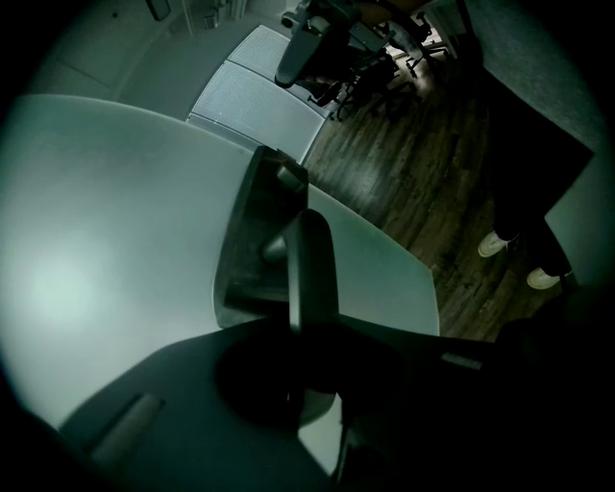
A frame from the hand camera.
deeper of point x=315, y=108 and point x=399, y=155 ... Point x=315, y=108
deeper of point x=334, y=161 and point x=379, y=142 ... Point x=334, y=161
deeper of point x=382, y=217 and point x=403, y=219 ... Point x=382, y=217
viewer distance to point x=432, y=214 ... 0.783 m
